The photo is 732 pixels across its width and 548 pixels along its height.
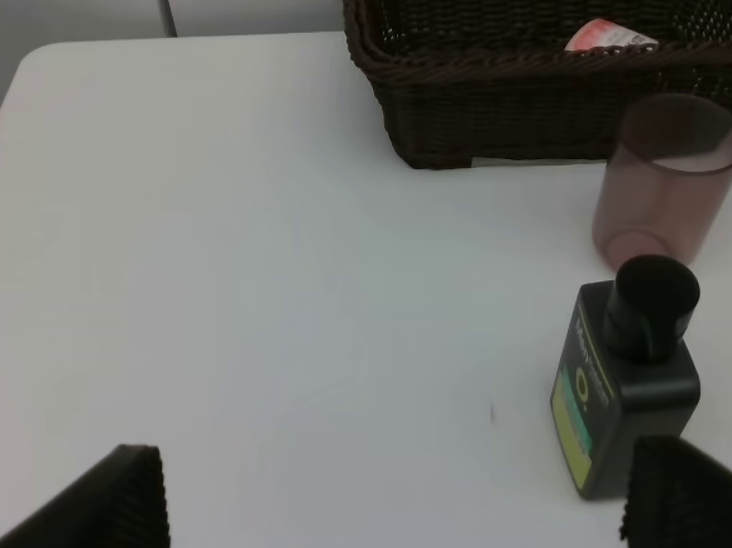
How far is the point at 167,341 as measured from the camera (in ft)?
1.494

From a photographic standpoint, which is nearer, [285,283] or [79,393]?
[79,393]

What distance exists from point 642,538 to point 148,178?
49.1 cm

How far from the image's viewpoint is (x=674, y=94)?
437mm

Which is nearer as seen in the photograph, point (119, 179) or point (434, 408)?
point (434, 408)

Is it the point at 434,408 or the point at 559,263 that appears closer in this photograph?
the point at 434,408

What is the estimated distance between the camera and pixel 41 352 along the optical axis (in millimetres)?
453

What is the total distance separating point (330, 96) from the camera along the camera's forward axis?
605 millimetres

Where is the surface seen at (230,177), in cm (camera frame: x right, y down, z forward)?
(-9.6, -6.9, 54.7)

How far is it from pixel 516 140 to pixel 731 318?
6.90 inches

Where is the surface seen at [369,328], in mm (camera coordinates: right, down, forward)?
(2, 33, 458)

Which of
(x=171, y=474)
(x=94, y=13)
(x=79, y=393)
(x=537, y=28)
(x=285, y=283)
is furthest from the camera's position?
(x=94, y=13)

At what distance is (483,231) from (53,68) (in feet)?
1.259

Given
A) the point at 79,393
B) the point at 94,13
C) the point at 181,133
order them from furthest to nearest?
1. the point at 94,13
2. the point at 181,133
3. the point at 79,393

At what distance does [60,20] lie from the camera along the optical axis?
2.290 feet

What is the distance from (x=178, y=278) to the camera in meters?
0.487

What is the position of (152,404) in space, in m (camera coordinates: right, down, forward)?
(-0.118, 0.072, 0.428)

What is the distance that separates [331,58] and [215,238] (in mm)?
213

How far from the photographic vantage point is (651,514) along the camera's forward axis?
0.107m

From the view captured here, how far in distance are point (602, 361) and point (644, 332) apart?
30 millimetres

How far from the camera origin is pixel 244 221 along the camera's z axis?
20.41 inches

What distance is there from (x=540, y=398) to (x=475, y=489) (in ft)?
0.217

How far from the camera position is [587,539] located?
37.4cm
